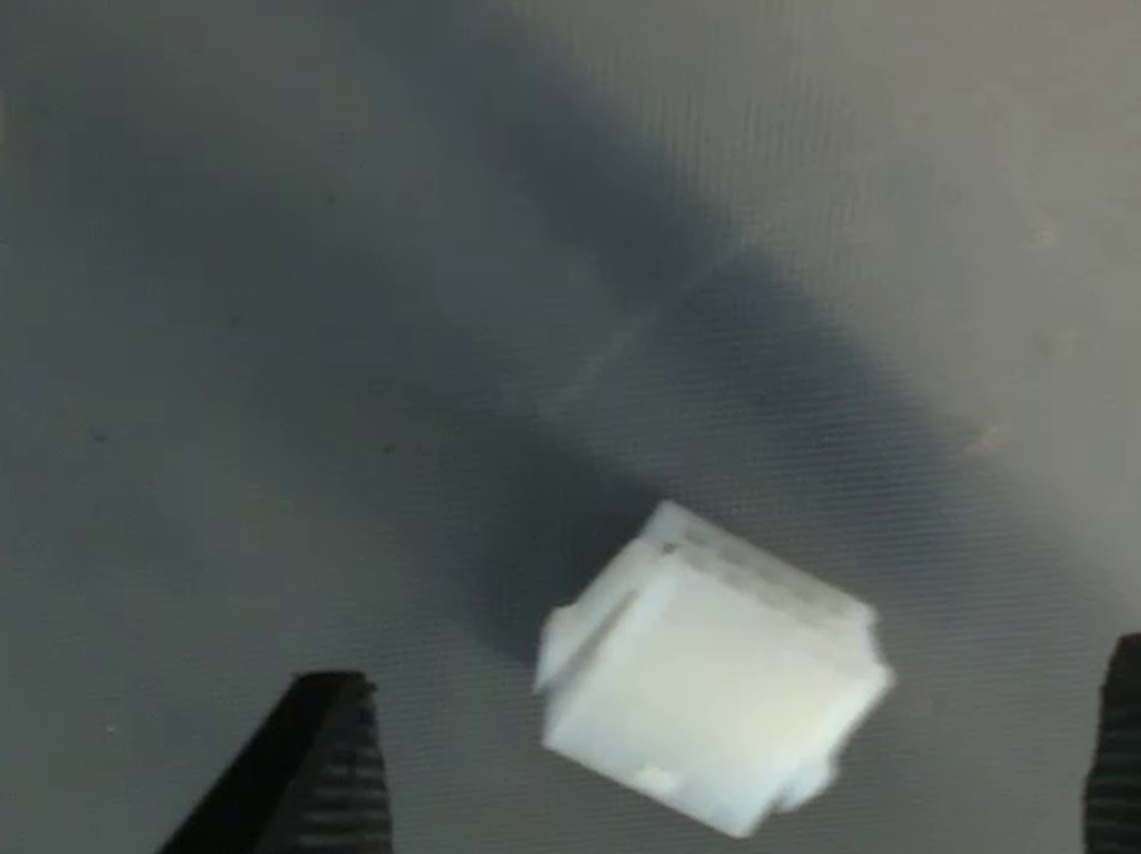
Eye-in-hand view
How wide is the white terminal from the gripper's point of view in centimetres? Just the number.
2.9
